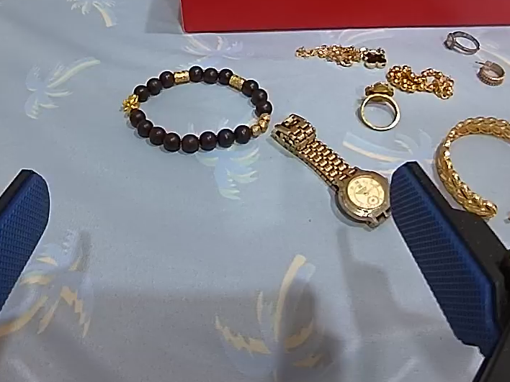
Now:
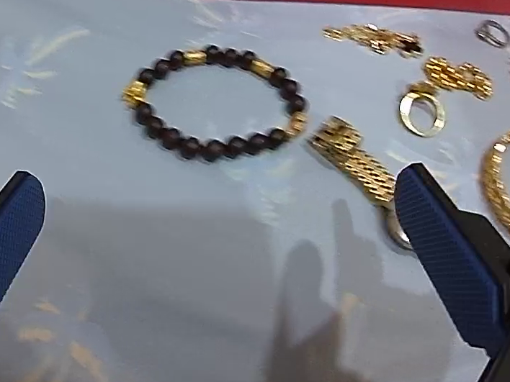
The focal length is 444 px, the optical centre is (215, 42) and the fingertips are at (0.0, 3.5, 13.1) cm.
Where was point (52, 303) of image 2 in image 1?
[52, 257]
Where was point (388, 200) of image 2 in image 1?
[339, 180]
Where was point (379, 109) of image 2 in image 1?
[339, 110]
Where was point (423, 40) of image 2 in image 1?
[387, 53]
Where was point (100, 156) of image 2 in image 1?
[101, 151]
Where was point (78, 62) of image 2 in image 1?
[88, 84]
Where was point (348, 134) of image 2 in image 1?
[303, 127]
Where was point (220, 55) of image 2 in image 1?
[202, 74]
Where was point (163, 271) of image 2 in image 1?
[144, 235]
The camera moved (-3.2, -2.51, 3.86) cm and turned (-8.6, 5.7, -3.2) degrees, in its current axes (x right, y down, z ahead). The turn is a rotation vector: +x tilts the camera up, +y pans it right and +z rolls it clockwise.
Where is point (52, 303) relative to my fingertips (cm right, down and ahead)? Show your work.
Match in image 1: (52, 257)
Lens distortion: too large to triangulate
Depth: about 11.5 cm
Right of the camera: about -5.1 cm
Down from the camera: about 8.2 cm
Offset = (right, down, depth) - fingertips = (-5.1, 8.2, 11.5) - (0.0, 3.5, 13.1) = (-5.1, 4.7, -1.6) cm
Is that point where the fingertips would close? no
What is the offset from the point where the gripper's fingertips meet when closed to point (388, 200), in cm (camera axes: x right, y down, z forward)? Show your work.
Match in image 1: (339, 180)
Lens distortion: too large to triangulate
Depth: about 14.7 cm
Right of the camera: about 6.4 cm
Down from the camera: about 5.8 cm
Offset = (right, down, depth) - fingertips = (6.4, 5.8, 14.7) - (0.0, 3.5, 13.1) = (6.4, 2.3, 1.6) cm
Is that point where the fingertips would close? no
